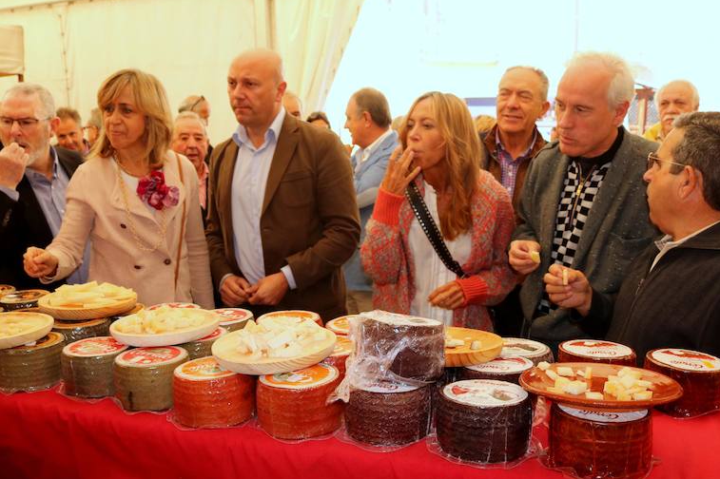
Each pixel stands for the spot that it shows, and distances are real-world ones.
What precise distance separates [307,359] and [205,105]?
423cm

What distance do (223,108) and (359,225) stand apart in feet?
14.2

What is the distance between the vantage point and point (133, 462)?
1.58 metres

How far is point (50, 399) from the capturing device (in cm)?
172

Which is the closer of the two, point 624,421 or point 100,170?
point 624,421

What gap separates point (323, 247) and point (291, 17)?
13.7ft

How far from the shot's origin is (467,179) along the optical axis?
8.17ft

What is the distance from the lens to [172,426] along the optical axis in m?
1.53

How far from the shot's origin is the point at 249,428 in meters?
1.51

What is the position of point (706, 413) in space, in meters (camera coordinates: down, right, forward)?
(0.42, 0.83, 1.52)

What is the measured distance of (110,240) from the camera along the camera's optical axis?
2.54 metres

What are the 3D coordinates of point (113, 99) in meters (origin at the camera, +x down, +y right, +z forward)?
(-0.57, -1.00, 2.50)

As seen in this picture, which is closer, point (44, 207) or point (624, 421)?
point (624, 421)

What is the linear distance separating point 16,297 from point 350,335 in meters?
1.48

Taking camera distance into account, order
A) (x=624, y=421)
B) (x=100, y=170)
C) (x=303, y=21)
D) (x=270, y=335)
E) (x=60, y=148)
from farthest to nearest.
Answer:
(x=303, y=21)
(x=60, y=148)
(x=100, y=170)
(x=270, y=335)
(x=624, y=421)

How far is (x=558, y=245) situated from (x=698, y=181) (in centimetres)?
72

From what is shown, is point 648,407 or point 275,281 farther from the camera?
point 275,281

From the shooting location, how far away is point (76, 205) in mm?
2511

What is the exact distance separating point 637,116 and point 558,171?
4013mm

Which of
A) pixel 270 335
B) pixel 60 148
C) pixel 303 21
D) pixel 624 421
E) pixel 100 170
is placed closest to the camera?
pixel 624 421

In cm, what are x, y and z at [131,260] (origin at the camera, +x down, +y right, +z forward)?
(9, -94, 256)

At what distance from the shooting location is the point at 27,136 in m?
2.77

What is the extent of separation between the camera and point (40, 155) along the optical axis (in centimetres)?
280
